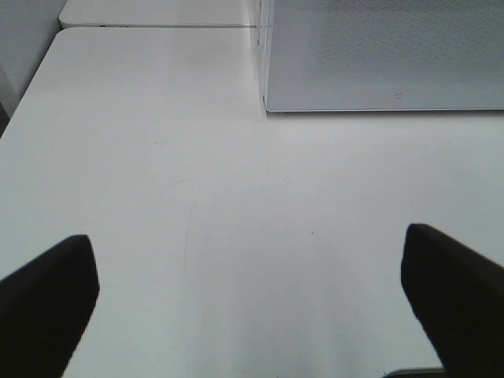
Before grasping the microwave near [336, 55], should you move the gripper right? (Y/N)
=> Y
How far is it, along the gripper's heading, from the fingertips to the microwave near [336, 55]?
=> About 38 centimeters, forward only.
